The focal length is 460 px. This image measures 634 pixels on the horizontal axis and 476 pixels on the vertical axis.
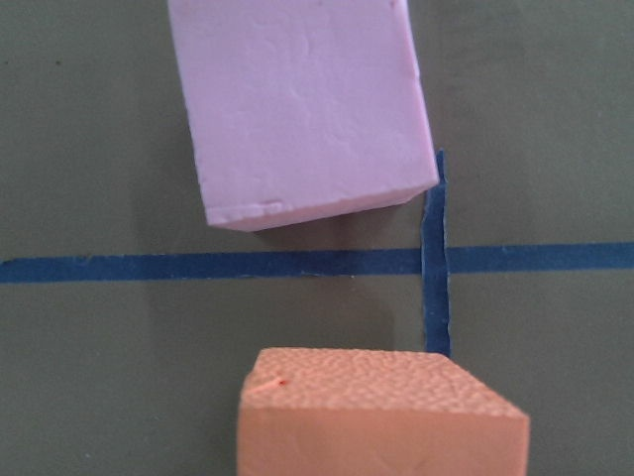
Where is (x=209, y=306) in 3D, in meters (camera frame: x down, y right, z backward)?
(0.025, -0.041, -0.173)

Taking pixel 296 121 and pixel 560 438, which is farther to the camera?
pixel 560 438

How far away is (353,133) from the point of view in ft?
0.376

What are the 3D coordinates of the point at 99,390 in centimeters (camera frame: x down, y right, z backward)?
(5.6, -8.2, -17.4)

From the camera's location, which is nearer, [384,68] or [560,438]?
[384,68]

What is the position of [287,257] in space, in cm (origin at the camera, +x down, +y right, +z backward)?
(0.6, -1.1, -17.2)

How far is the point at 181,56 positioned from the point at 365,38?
0.046 metres

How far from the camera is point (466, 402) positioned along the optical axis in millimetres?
115

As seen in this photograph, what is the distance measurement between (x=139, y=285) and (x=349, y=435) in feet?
0.360

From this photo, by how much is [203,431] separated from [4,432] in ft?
0.253

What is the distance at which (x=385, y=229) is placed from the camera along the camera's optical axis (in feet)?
0.564

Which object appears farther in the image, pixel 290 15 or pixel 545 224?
pixel 545 224

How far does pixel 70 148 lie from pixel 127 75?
35mm

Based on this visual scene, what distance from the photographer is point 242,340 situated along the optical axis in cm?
17.3

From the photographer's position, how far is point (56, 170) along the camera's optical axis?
0.579 feet

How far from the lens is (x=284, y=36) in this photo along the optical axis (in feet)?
0.380

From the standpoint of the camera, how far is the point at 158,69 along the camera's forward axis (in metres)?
0.176

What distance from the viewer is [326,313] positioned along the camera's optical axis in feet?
0.564

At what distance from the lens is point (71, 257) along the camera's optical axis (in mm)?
176

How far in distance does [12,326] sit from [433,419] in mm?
161

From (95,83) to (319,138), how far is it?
0.111 m
